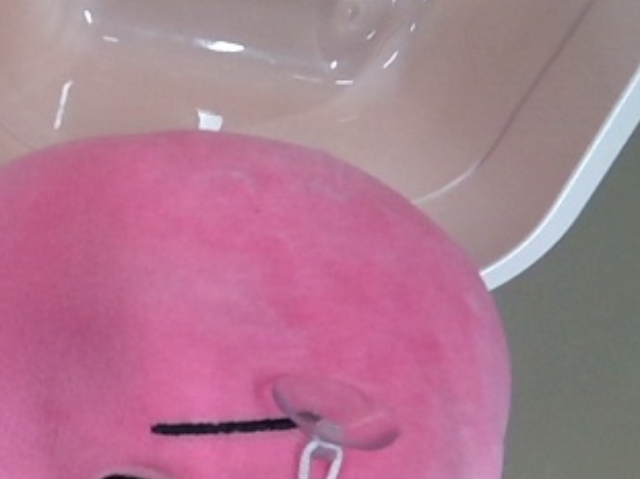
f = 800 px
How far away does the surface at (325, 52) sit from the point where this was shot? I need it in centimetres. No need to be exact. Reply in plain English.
Around 39 centimeters.
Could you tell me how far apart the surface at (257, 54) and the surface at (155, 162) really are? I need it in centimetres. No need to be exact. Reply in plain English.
Somewhere around 21 centimeters.
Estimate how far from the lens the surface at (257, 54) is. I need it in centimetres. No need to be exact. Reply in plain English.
Close to 38 centimeters.
